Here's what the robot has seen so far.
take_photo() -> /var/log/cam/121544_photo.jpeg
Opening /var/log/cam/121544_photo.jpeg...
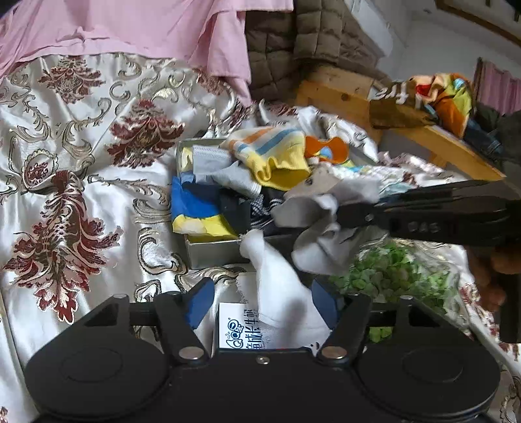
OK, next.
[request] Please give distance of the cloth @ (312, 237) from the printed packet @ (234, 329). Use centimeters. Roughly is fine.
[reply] Approx. 10 cm.
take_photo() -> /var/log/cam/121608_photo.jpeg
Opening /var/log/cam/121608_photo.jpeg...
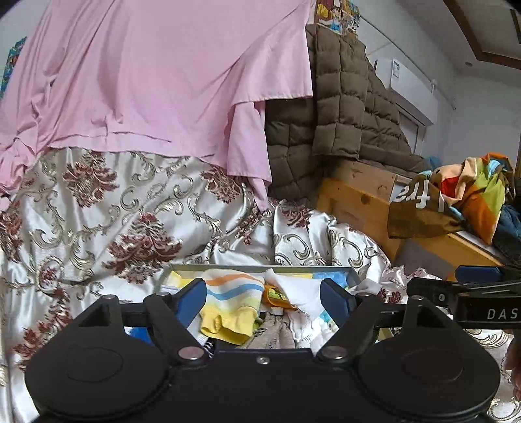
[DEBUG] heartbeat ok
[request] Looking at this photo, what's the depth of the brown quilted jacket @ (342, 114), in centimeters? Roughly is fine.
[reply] Approx. 59 cm.
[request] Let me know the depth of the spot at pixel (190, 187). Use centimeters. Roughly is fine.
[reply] Approx. 55 cm.
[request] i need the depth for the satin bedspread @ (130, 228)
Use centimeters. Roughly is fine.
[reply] Approx. 43 cm.
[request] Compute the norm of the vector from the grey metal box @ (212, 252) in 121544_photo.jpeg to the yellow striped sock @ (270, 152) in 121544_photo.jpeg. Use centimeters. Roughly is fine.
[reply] Approx. 16 cm.
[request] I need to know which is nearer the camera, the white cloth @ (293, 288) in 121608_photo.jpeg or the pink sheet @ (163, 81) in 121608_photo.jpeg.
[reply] The white cloth.
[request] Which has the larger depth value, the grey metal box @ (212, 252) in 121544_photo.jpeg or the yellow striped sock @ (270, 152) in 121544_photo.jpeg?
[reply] The yellow striped sock.
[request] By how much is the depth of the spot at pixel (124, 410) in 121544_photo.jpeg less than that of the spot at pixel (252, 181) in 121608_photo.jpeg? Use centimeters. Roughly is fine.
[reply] 67 cm.
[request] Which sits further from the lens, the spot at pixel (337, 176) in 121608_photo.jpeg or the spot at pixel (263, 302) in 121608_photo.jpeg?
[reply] The spot at pixel (337, 176) in 121608_photo.jpeg.
